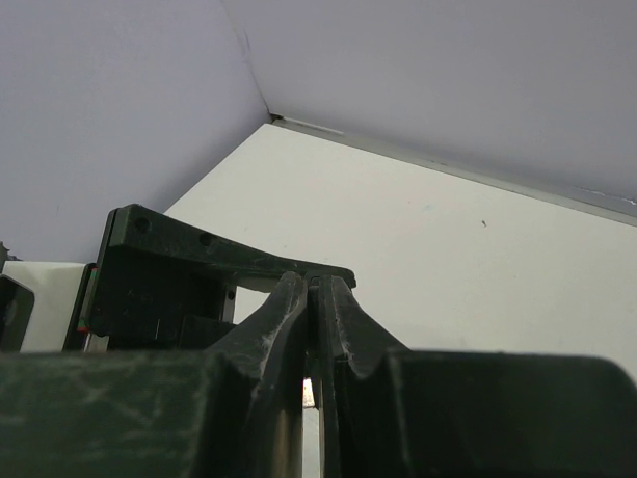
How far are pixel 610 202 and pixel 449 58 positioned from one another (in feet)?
0.925

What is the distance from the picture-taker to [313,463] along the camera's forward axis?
427 millimetres

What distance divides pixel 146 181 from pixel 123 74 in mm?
190

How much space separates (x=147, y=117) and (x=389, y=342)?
0.741m

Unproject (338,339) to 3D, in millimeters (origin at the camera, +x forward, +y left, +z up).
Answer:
(85, -4, -21)

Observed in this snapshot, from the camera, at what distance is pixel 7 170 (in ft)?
1.929

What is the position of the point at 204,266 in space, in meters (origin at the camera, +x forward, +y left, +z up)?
(0.209, 0.058, -0.014)

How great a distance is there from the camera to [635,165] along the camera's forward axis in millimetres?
480

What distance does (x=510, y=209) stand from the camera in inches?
22.08

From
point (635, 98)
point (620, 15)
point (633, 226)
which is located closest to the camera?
point (620, 15)

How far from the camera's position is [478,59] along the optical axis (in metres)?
0.504

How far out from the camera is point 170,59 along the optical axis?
70.5 centimetres

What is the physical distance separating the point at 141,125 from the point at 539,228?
65.4 cm

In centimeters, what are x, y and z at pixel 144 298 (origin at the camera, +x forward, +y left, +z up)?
(20.1, 8.6, -2.9)

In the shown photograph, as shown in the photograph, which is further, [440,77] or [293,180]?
[293,180]

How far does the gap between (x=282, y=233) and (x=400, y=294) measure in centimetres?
22.3

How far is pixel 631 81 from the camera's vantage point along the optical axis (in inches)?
16.49

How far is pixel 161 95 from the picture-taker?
28.19 inches

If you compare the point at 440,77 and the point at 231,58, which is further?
the point at 231,58

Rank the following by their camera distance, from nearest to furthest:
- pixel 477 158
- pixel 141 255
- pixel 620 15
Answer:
1. pixel 141 255
2. pixel 620 15
3. pixel 477 158

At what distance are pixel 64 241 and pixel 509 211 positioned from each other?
2.312 feet

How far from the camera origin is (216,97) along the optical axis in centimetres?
80.0

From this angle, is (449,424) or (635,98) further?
(635,98)
